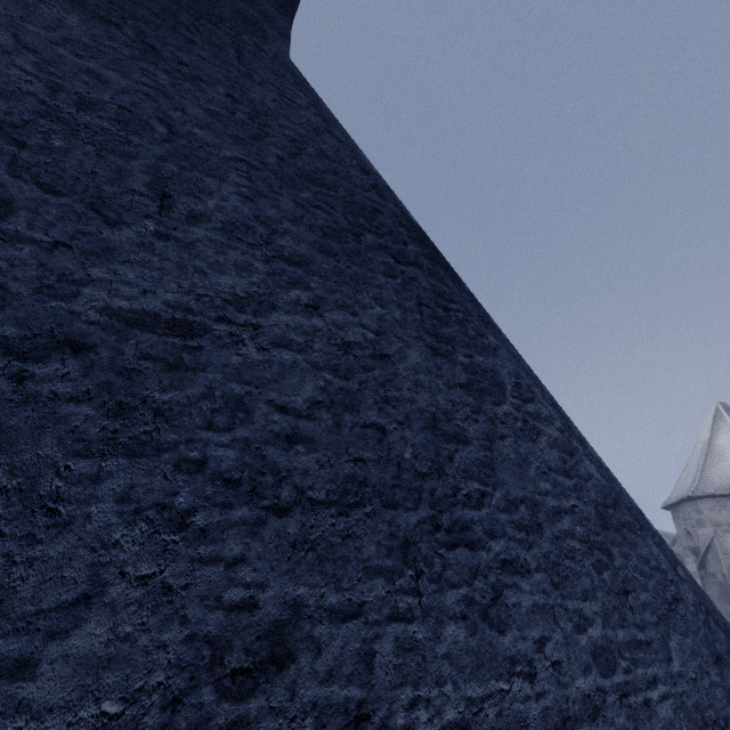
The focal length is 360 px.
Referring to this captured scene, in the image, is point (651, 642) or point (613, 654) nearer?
point (613, 654)

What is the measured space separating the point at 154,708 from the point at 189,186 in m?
2.66

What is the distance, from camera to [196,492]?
1.70 metres

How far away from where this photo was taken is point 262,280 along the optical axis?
234 cm

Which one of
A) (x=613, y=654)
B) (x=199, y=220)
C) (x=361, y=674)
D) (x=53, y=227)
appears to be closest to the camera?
(x=361, y=674)

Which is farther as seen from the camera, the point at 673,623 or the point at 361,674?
the point at 673,623

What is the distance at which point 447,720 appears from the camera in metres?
1.82

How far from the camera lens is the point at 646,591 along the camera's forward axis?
9.38 feet

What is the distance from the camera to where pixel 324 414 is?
7.10ft

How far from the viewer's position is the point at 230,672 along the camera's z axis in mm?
1500

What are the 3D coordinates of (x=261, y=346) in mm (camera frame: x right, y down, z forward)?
(-608, -111, 2150)

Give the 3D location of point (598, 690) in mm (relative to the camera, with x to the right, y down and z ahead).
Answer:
(1465, 2046, 2293)

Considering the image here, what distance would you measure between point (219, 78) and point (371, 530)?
3532 millimetres

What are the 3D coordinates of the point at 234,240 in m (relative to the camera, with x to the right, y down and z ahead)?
(-0.84, -0.81, 2.36)

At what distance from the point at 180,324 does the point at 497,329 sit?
2685 millimetres

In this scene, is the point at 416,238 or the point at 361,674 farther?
the point at 416,238

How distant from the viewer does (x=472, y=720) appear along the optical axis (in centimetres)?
187

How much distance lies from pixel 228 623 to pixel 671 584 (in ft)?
11.6

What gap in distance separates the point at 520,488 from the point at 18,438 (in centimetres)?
287

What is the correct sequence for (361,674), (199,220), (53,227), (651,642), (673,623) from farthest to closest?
(673,623)
(651,642)
(199,220)
(53,227)
(361,674)

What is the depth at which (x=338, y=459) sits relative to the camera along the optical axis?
82.4 inches

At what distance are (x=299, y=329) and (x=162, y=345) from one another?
77 centimetres

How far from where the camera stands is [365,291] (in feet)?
8.95
